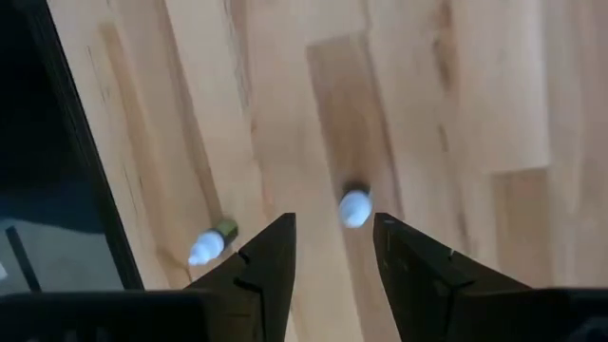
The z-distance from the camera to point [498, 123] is 185 millimeters.
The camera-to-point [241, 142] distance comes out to 223 millimeters.
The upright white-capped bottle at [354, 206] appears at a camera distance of 188 millimeters.
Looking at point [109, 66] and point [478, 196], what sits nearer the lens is point [478, 196].
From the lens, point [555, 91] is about 175 millimeters away.
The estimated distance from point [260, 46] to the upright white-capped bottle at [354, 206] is 122 millimeters.
